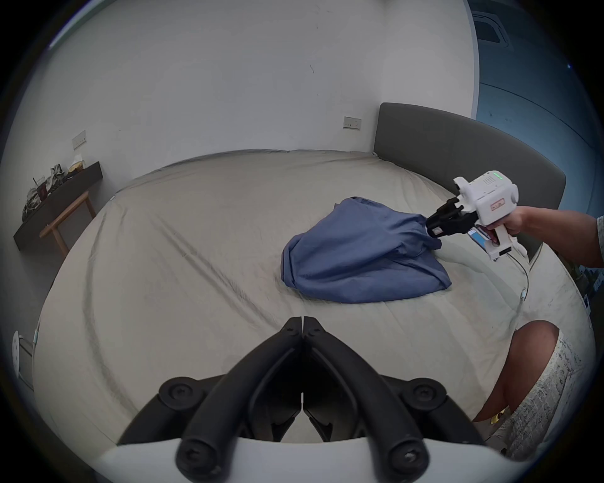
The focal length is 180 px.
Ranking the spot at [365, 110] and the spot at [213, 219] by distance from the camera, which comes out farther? the spot at [365, 110]
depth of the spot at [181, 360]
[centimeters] 17.1 centimeters
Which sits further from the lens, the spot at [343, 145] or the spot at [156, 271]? the spot at [343, 145]
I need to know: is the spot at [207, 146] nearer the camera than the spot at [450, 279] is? no
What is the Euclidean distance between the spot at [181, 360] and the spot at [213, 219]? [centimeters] 35.4 centimeters
